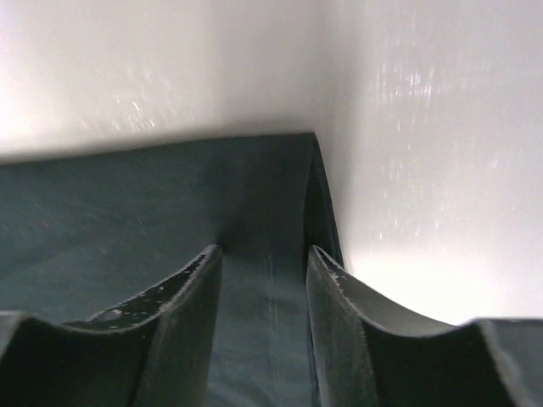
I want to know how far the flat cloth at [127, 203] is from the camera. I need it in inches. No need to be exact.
6

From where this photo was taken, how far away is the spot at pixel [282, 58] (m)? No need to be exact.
0.11

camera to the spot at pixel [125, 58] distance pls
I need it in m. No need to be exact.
0.12

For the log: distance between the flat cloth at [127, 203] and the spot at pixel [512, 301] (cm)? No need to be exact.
18

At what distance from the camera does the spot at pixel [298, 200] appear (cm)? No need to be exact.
14

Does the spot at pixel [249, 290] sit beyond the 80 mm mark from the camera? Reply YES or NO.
YES

